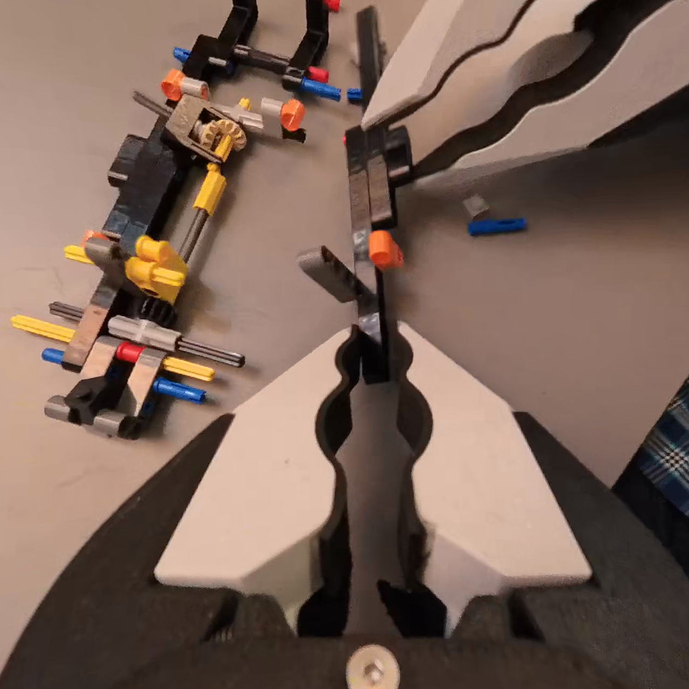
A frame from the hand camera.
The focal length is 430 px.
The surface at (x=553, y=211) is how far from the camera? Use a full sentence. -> Along the camera's viewing axis, the surface at (x=553, y=211) is 7.4 inches out.
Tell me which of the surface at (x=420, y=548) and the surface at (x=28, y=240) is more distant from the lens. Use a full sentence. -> Between the surface at (x=420, y=548) and the surface at (x=28, y=240), the one lying at greater depth is the surface at (x=28, y=240).
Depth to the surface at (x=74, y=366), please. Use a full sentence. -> The surface at (x=74, y=366) lies at roughly 6.0 inches from the camera.
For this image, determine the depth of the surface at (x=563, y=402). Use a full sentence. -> The distance from the camera to the surface at (x=563, y=402) is 6.4 inches.
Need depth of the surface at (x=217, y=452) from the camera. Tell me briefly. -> The surface at (x=217, y=452) sits 3.4 inches from the camera.
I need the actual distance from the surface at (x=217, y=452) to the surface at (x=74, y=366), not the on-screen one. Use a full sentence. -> The surface at (x=217, y=452) and the surface at (x=74, y=366) are 3.7 inches apart.
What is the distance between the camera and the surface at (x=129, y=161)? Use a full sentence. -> From the viewpoint of this photo, the surface at (x=129, y=161) is 7.0 inches away.
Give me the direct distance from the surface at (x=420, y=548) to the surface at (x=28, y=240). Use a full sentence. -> Measured in 3D, the distance from the surface at (x=420, y=548) to the surface at (x=28, y=240) is 7.2 inches.
